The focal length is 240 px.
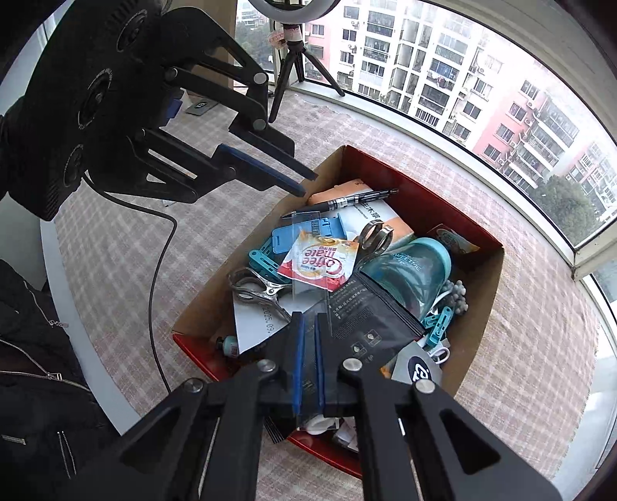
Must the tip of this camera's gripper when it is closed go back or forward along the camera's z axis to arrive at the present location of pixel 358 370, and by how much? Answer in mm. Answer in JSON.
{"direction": "back", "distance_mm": 58}

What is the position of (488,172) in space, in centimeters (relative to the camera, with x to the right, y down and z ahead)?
(38.4, -18.2, 38.0)

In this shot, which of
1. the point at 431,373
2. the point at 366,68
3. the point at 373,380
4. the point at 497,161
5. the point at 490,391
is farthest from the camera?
the point at 366,68

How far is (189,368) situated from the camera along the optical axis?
252 mm

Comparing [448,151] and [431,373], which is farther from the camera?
[448,151]

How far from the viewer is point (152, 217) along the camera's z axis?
0.344 m

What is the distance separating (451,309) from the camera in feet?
0.811

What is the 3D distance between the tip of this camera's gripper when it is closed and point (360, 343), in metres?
0.061

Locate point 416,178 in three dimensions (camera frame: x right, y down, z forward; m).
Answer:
(0.193, -0.141, 0.381)

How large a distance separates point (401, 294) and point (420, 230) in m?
0.143

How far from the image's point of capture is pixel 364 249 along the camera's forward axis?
0.227 meters

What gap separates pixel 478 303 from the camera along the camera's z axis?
22.3 cm

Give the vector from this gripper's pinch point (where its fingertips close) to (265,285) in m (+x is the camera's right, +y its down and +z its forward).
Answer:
(-0.043, -0.009, 0.091)

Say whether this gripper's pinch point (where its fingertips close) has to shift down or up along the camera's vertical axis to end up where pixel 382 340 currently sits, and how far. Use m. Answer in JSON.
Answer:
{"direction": "down", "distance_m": 0.027}

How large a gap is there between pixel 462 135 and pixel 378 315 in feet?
1.496

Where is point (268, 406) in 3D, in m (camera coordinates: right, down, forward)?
(-0.013, 0.048, 0.064)

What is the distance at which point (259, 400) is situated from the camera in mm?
64

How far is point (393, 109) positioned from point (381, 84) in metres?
0.066

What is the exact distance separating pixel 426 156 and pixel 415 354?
391 millimetres

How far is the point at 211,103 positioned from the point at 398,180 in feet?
1.738

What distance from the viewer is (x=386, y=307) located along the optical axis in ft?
0.600

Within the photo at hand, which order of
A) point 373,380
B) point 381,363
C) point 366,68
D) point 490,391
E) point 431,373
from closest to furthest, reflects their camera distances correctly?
point 373,380 → point 381,363 → point 431,373 → point 490,391 → point 366,68

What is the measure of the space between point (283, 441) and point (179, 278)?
0.843 ft

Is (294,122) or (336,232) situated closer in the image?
(336,232)

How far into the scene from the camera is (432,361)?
0.199 m

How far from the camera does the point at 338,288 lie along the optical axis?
0.658 feet

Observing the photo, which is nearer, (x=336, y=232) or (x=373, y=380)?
(x=373, y=380)
